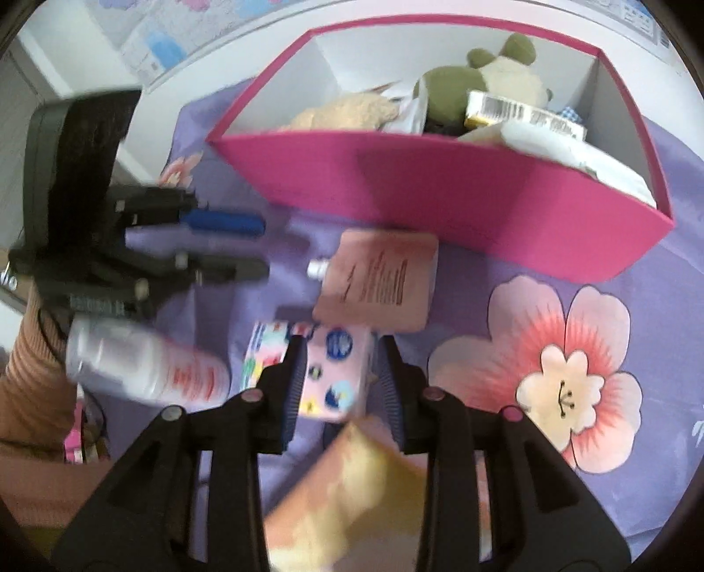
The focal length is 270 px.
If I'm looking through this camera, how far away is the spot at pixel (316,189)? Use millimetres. 178 millimetres.
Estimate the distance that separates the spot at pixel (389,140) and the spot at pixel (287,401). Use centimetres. 10.7 centimetres.
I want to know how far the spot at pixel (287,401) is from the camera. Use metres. 0.077 metres.
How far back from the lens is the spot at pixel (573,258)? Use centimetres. 10.8 centimetres.
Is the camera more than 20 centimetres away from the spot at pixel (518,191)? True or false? False.
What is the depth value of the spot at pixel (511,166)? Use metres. 0.082 metres.
